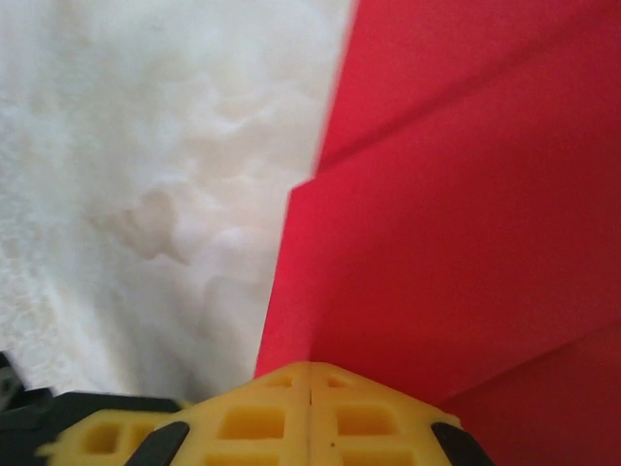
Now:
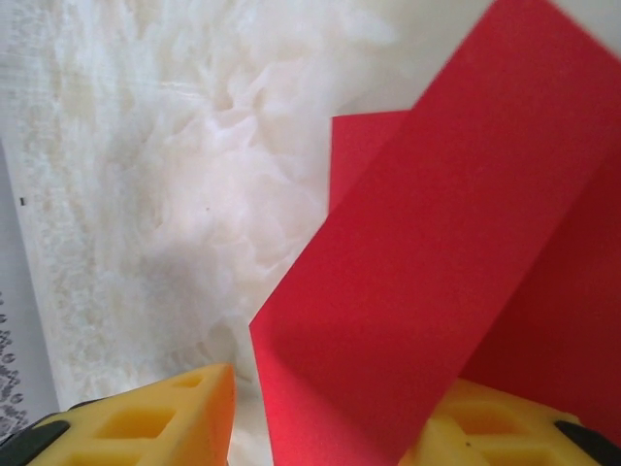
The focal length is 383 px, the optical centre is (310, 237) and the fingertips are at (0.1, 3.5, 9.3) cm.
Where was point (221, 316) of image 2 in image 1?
[160, 180]
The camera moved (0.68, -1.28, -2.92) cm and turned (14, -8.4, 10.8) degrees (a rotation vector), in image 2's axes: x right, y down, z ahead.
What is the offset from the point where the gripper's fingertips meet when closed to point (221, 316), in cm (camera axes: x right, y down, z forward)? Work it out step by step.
Same point in image 1: (160, 180)
Lens distortion: small
Without the rotation = (160, 180) rotated by (-14, 8.4, -10.8) degrees = (222, 297)
Disparity in y = 297 - 316 = -19 px
Pixels from centre = 297 - 237 = 60 px
Depth = (focal length · move down - pixels from centre · move ahead) / disparity = (383 · (-1.28) - 60 · (-2.92)) / (-19) = (-490.24 - (-175.2)) / (-19) = -315.04 / (-19) = 16.6 cm
Right of the camera = (x - centre x) · depth / focal length = (221 - 310) · 16.6 / 383 = -3.9 cm
Down from the camera = (y - centre y) · depth / focal length = (316 - 237) · 16.6 / 383 = 3.4 cm
From the fingertips = (right, down, depth) - fingertips = (-3.9, 3.4, 16.6) - (0.1, 3.5, 9.3) = (-4.0, -0.1, 7.3) cm
Is that point where the fingertips would close? no
